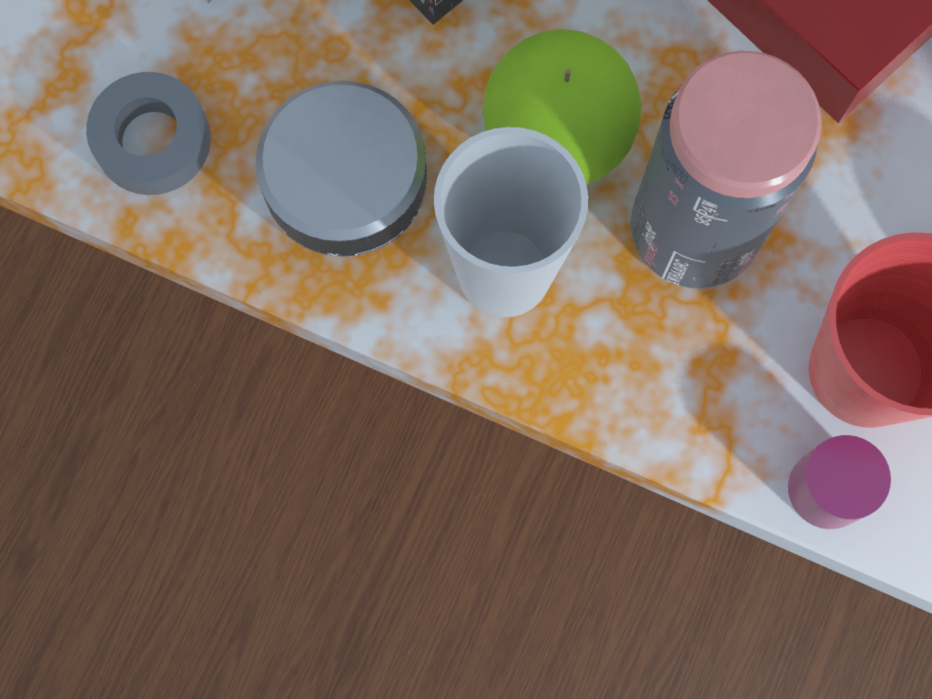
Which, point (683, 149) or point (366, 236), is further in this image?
point (366, 236)

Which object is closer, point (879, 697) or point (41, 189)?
point (41, 189)

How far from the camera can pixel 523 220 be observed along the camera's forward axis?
0.739 metres

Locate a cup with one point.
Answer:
[509,216]

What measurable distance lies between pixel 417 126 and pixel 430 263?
70mm

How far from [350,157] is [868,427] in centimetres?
29.1

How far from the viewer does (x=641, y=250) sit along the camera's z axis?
74.6 centimetres

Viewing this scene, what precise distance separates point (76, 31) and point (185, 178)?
0.349 ft

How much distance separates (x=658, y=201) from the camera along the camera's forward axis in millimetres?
676

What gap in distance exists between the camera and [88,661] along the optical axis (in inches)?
53.23

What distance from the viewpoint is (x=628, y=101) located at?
714 mm

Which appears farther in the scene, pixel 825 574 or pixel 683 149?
pixel 825 574

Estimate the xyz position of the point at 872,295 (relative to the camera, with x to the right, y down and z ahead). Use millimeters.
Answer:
(198, -26, 719)

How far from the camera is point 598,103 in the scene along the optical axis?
0.704 meters

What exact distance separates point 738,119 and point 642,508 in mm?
807

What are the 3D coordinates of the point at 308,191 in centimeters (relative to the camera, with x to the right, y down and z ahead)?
(-7.8, -7.8, 73.0)

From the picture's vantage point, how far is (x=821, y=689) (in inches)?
53.01

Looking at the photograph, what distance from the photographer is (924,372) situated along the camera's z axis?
736 millimetres
